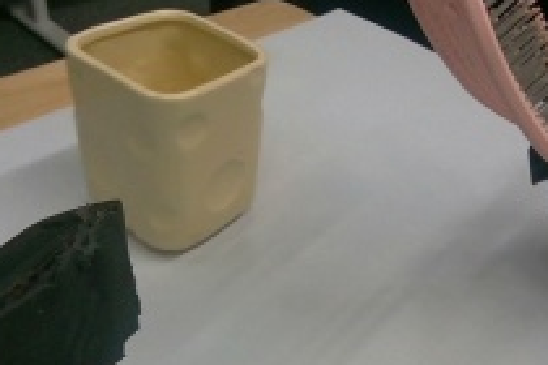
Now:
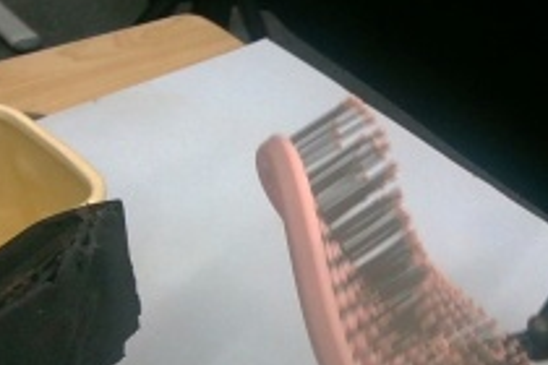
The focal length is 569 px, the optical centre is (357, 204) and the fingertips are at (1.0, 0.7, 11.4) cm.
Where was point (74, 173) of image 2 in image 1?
[241, 48]
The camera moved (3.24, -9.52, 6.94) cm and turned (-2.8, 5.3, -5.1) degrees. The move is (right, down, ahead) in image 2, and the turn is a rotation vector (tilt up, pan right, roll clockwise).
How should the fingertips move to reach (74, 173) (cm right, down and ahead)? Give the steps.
Same point in image 1: (241, 48)
Lens distortion: small
Corrected for the turn = (241, 48) rotated by (2.8, -5.3, 5.1) degrees = (199, 1)
Shift in y = 1 - 173 = -172 px
Pixels from centre = 1 - 204 = -203 px
Depth = (focal length * move down - pixels from centre * move ahead) / shift = (569 * (-9.52) - (-203) * 6.94) / (-172) = (-5416.88 - (-1408.82)) / (-172) = -4008.06 / (-172) = 23.3 cm
Right of the camera = (x - centre x) * depth / focal length = (74 - 357) * 23.3 / 569 = -11.6 cm
Down from the camera = (y - centre y) * depth / focal length = (173 - 204) * 23.3 / 569 = -1.3 cm
Offset = (right, down, depth) - fingertips = (-11.6, -1.3, 23.3) - (1.0, 0.7, 11.4) = (-12.6, -2.0, 11.9) cm
If I closed now, would that point be between the fingertips? no
